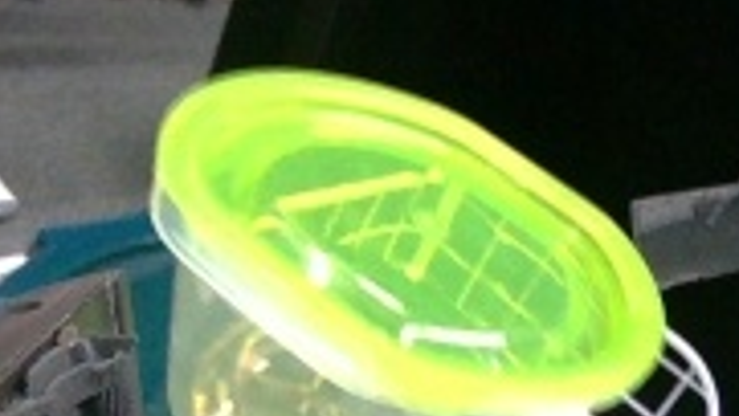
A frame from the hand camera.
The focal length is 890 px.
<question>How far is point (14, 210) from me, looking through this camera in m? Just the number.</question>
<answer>1.6</answer>
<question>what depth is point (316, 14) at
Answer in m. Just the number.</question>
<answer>1.5</answer>
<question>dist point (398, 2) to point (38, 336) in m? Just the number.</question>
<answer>1.4</answer>
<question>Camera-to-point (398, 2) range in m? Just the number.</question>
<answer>1.5</answer>
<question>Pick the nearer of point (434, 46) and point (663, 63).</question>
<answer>point (663, 63)</answer>
